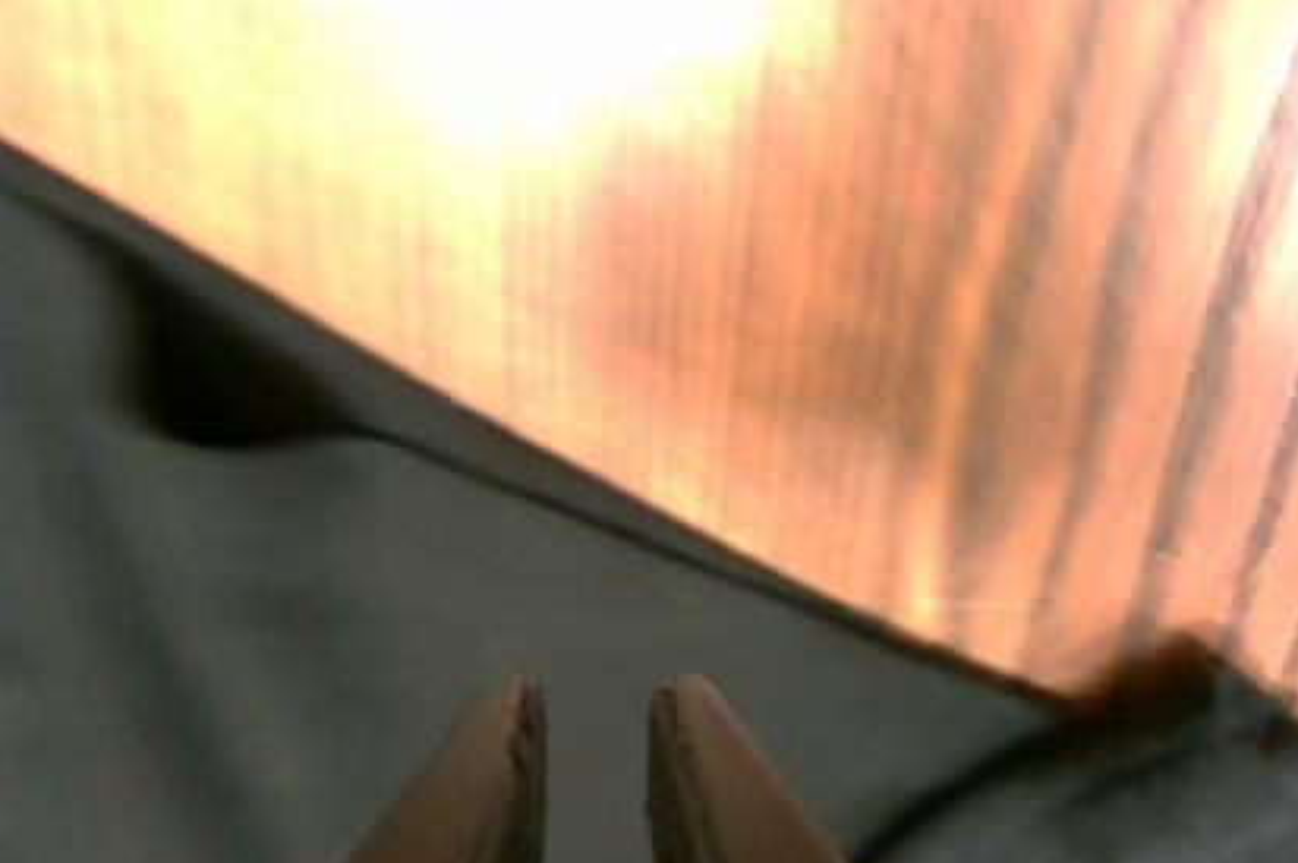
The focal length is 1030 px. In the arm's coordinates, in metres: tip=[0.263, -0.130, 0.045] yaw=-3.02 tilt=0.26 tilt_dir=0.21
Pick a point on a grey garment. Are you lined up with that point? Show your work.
Grey garment: at (108, 568)
Going straight down, the gripper lands at: (693, 441)
Error right in the picture ≈ -0.107 m
Error up in the picture ≈ -0.044 m
Picture right, in the arm's axes = (cos(yaw), sin(yaw)) = (cos(-3.02), sin(-3.02)) = (-0.993, -0.121)
Picture up, in the arm's axes = (-sin(yaw), cos(yaw)) = (0.121, -0.993)
Move = error right · picture right + error up · picture up = -0.107 · (-0.993, -0.121) + (-0.044) · (0.121, -0.993) = (0.101, 0.057) m
New position = tip + move = (0.263, -0.130) + (0.101, 0.057) = (0.364, -0.073) m
Distance to move = √(0.101² + 0.057²) = 0.116 m
Lined up (within 0.02 m)? 0.116 ≥ 0.02, so no
